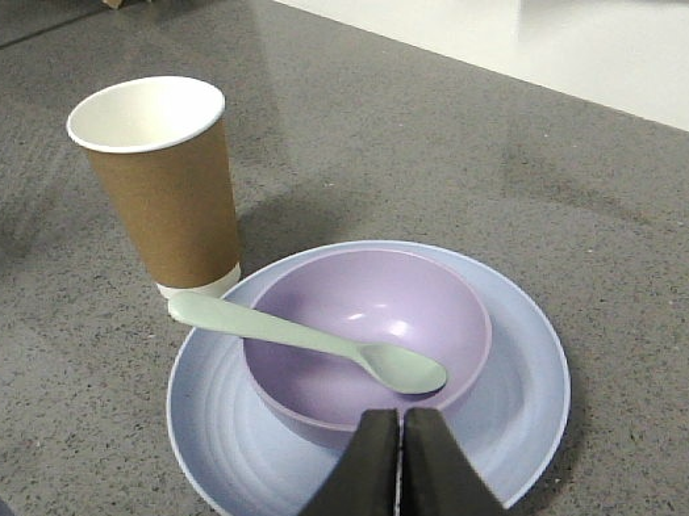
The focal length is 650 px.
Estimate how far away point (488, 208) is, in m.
0.538
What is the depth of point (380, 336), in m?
0.416
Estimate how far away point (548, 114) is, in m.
0.648
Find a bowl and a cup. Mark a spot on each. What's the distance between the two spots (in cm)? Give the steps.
Bowl: at (381, 294), depth ≈ 41.7 cm
Cup: at (142, 121), depth ≈ 42.6 cm
Gap in the image plane ≈ 19.1 cm
Depth gap = 42.6 − 41.7 = 0.9 cm
Total distance = √(gap in the image plane² + depth gap²) = √(19.1² + 0.9²) = 19.1 cm
